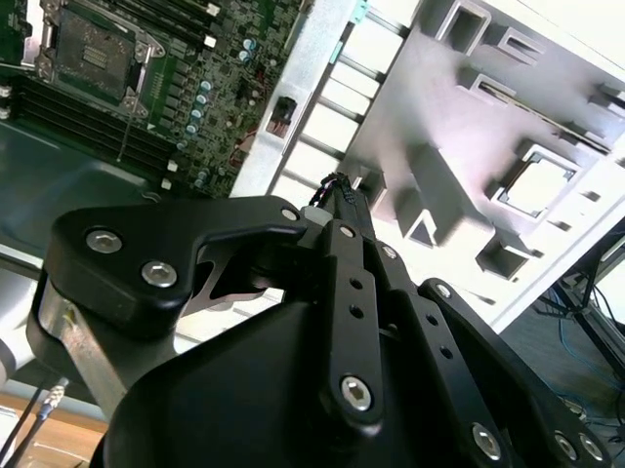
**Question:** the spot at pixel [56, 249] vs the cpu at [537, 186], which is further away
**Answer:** Looking at the spot at pixel [56, 249] and the cpu at [537, 186], the one further back is the cpu at [537, 186].

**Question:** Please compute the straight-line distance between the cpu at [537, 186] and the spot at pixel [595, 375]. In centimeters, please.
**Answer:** The direct distance between the cpu at [537, 186] and the spot at pixel [595, 375] works out to 186.9 cm.

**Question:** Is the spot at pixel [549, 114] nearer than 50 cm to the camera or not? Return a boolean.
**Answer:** True

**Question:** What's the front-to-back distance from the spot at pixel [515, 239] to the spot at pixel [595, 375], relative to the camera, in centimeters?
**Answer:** With the spot at pixel [515, 239] set to zero depth, the spot at pixel [595, 375] sits at 133.4 cm.

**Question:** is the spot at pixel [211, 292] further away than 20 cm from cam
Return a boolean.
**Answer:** False

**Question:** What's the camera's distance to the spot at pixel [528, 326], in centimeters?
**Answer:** The z-distance from the camera to the spot at pixel [528, 326] is 158.5 cm.

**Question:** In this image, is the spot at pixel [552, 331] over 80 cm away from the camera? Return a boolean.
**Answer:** True

